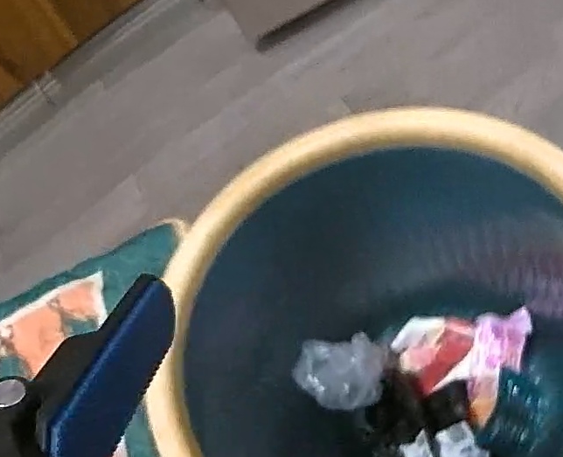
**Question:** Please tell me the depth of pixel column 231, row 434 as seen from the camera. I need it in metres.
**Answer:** 0.300 m.

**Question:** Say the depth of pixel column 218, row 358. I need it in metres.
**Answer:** 0.322 m.

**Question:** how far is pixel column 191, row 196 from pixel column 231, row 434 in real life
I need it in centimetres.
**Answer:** 45.8 cm.

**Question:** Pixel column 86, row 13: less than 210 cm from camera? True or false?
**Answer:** True.

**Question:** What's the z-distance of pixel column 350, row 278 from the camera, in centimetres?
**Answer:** 40.8 cm.

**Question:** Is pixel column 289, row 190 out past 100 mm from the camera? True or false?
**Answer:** True.

